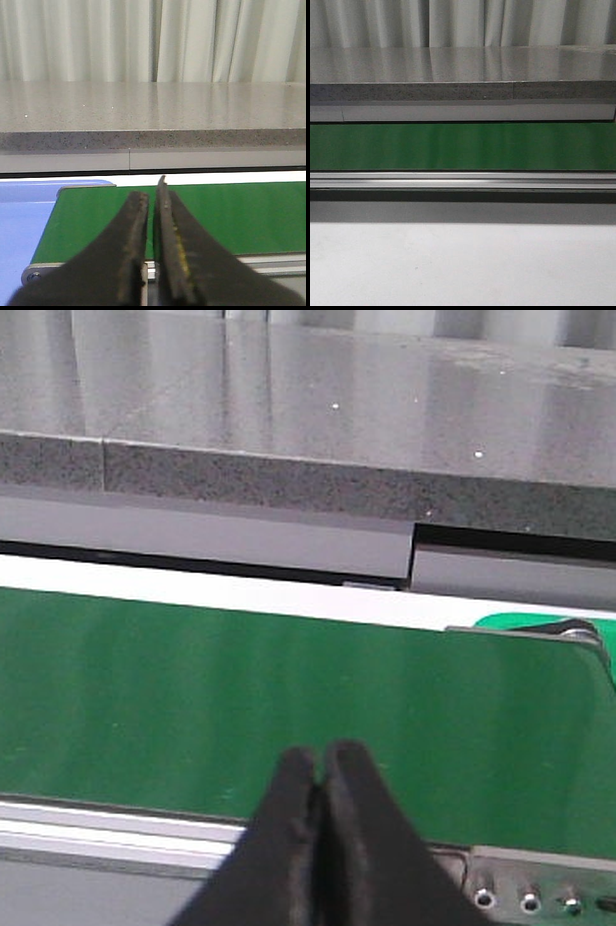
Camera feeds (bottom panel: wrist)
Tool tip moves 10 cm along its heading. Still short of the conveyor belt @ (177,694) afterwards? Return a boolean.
true

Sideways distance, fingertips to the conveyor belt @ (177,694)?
That's 6.1 cm left.

